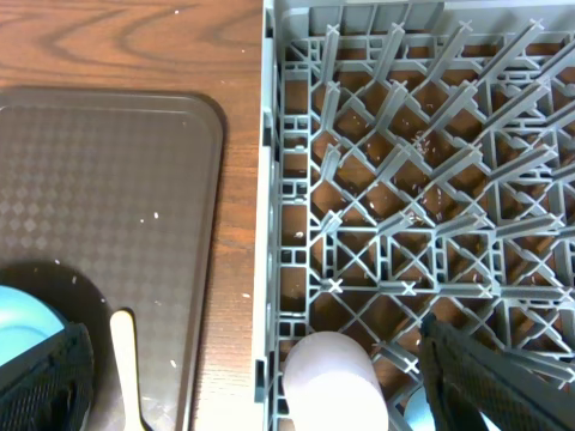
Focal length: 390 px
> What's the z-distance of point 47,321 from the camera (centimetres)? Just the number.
35.5
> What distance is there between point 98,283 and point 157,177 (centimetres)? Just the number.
12.5
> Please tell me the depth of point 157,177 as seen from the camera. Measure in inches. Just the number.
15.9
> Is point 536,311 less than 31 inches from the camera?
Yes.
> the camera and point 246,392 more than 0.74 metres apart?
No.
